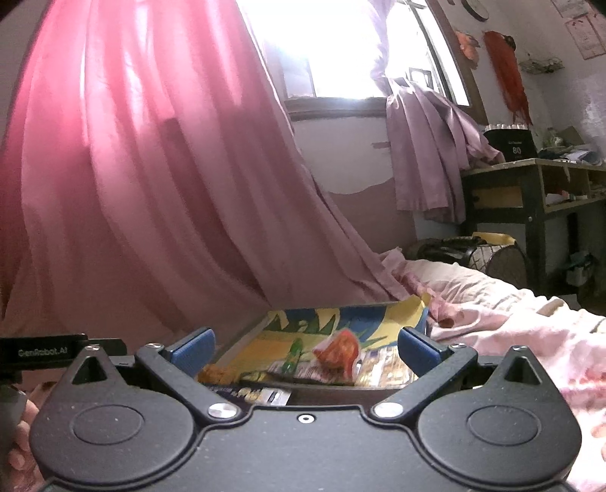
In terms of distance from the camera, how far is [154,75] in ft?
1.98

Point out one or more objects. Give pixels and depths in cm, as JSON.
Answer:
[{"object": "black box", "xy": [511, 145], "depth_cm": 71.5}]

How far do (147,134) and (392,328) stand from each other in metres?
0.75

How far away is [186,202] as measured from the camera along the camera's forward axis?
2.217 feet

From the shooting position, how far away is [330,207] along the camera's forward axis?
27.13 inches

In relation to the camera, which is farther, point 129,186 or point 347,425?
point 129,186

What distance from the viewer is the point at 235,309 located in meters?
0.71

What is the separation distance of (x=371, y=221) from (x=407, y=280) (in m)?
0.31

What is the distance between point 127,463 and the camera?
34 mm

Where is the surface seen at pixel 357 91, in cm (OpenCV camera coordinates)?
(18.3, -60.2, 86.3)

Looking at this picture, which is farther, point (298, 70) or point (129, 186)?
point (298, 70)

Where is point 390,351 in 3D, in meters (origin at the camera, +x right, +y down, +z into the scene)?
(0.123, 0.132, 0.385)

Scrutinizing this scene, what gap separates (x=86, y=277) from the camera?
1.911 feet

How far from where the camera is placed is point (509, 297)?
384 mm

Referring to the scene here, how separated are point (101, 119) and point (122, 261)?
37.9cm

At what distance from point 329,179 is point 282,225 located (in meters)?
0.22

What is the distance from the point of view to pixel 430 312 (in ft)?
1.54

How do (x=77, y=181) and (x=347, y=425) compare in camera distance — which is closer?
(x=347, y=425)
